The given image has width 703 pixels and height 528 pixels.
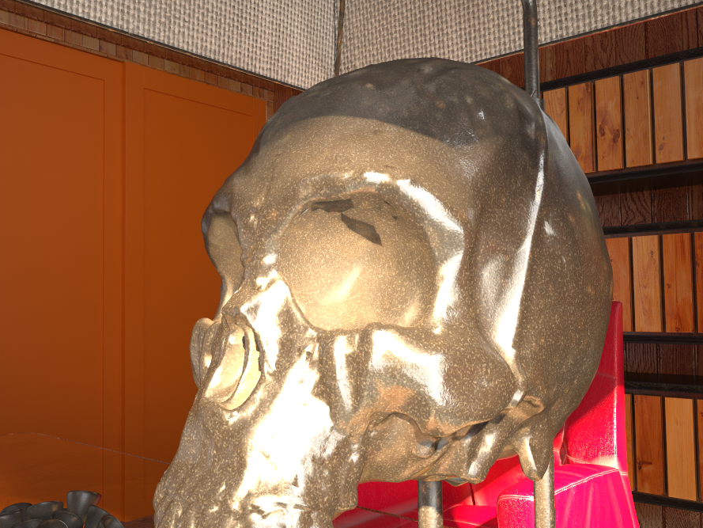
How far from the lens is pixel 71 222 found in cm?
299

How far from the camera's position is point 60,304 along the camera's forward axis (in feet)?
9.61

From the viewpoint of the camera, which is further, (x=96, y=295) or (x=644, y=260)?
(x=96, y=295)

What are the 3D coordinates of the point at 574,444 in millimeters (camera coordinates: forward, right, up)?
(1490, 473, -383)

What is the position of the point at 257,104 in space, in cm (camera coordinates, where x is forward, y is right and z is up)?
(379, -51, 86)

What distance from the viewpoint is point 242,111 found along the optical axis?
371cm

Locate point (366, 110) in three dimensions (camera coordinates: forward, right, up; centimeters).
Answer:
(20, 0, 4)

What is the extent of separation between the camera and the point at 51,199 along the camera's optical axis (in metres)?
2.92

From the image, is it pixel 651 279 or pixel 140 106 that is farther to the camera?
pixel 140 106

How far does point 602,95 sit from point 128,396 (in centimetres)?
229

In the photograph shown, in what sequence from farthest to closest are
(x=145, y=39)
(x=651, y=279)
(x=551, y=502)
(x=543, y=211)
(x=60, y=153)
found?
(x=60, y=153) → (x=651, y=279) → (x=145, y=39) → (x=551, y=502) → (x=543, y=211)

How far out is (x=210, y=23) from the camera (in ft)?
1.25

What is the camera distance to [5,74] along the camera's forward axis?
9.19 feet

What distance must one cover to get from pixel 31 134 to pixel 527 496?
2.54 m

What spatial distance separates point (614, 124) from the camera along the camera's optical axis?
7.72 feet

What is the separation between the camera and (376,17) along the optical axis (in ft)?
1.44

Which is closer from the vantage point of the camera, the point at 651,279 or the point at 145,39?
the point at 145,39

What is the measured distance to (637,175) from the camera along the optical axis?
232cm

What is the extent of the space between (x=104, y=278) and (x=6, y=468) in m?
1.74

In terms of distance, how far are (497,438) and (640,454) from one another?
7.56ft

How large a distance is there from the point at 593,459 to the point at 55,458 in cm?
113

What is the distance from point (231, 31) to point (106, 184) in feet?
9.54

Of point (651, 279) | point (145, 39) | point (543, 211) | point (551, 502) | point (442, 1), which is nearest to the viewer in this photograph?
point (543, 211)
